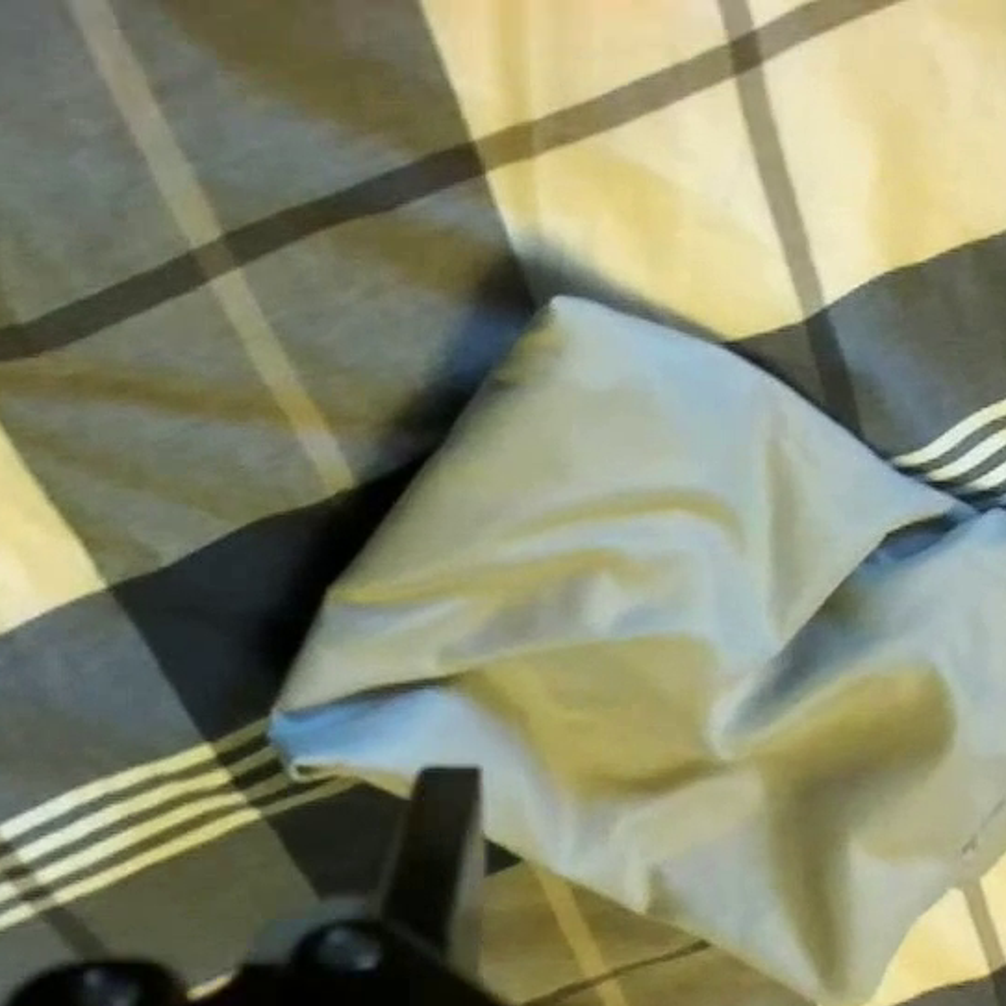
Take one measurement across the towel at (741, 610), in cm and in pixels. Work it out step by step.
True size ≈ 17.3 cm
Edge pixels: (602, 893), (834, 423)
Size in pixels = √((834 − 602)² + (893 − 423)²) = 524 px
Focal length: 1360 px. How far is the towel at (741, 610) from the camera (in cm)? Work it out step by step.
Depth = focal length × true size / size in pixels = 1360 × 17.3 / 524 = 44.9 cm
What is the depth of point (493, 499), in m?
0.383
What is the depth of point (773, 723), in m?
0.440
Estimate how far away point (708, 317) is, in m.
0.410
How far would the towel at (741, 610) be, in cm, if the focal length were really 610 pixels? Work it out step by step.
Depth = focal length × true size / size in pixels = 610 × 17.3 / 524 = 20.1 cm
